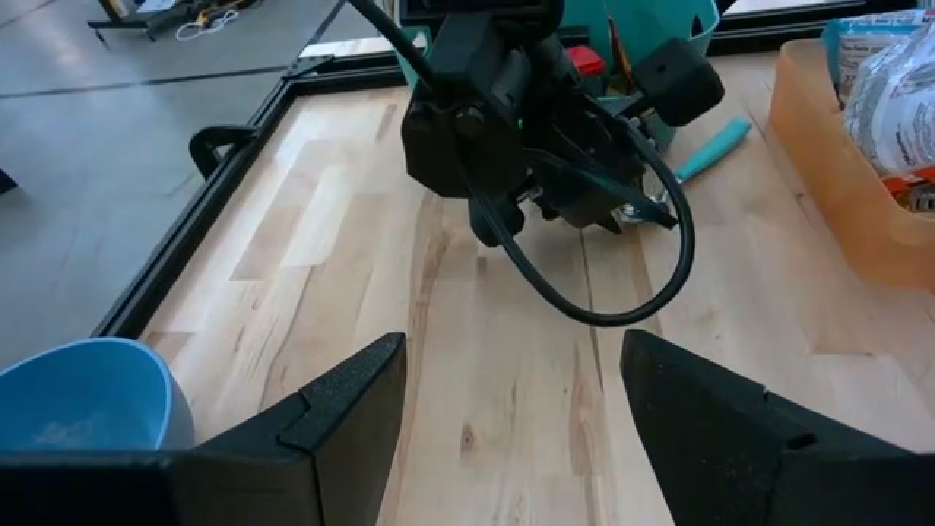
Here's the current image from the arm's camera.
- Give the two-axis move, ignoring depth, that centers the gripper on the teal handle at x=728, y=138.
A. 22.5 centimetres to the left, 2.0 centimetres up B. 22.5 centimetres to the left, 2.0 centimetres down C. 22.5 centimetres to the right, 2.0 centimetres up D. 22.5 centimetres to the right, 2.0 centimetres down
- C
- Going 53 centimetres along the direction the fingers point: short of the teal handle at x=728, y=138 still?
A. No B. Yes
- A
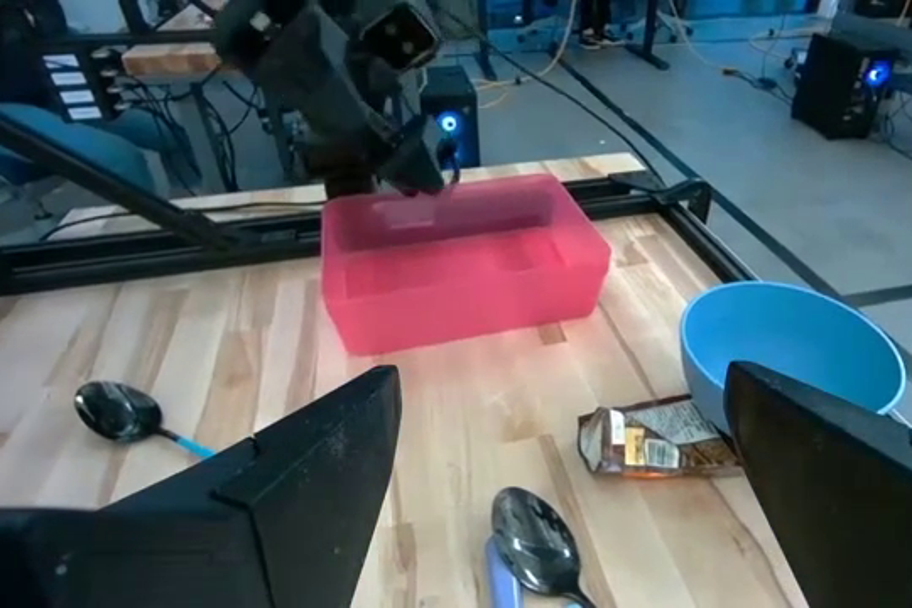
- Going 25 centimetres along the direction the fingers point: short of the bowl at x=776, y=326 still?
A. Yes B. No
- A
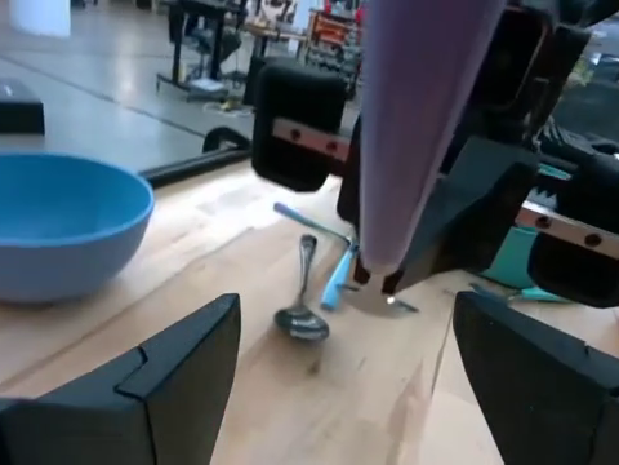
- Going 50 centimetres along the direction the fingers point: short of the blue bowl at x=26, y=221 still?
A. No B. Yes
- A
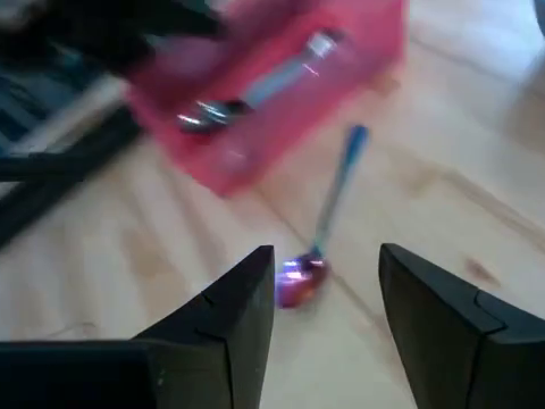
- Going 20 centimetres along the direction the fingers point: short of the iridescent spoon at x=302, y=276 still?
A. Yes B. No
- B
